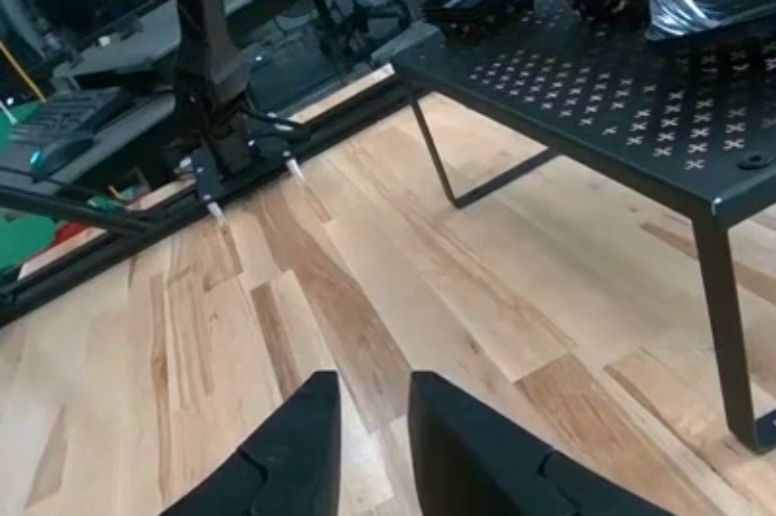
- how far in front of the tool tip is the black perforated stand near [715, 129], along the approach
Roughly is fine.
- 141 mm
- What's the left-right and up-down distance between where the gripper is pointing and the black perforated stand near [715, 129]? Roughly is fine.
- Right 136 mm, then up 29 mm
